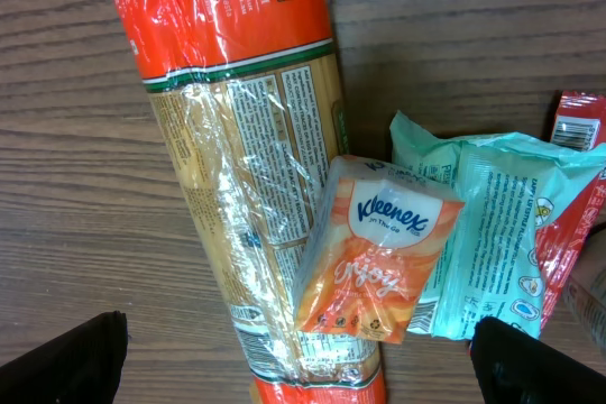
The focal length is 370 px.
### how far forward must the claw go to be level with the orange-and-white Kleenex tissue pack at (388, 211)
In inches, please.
Approximately 1.9 inches.

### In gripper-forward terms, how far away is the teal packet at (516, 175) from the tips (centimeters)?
About 6.0 centimeters, forward only.

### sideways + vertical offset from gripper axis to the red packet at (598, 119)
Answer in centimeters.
Move the gripper 12.2 centimeters to the right and 4.0 centimeters up.

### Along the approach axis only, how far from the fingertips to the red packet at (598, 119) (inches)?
About 3.0 inches.

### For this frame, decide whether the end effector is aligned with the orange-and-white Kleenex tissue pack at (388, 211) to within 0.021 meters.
No

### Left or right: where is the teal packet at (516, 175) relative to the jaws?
Pretty sure it's right.

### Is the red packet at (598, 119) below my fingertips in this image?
No.

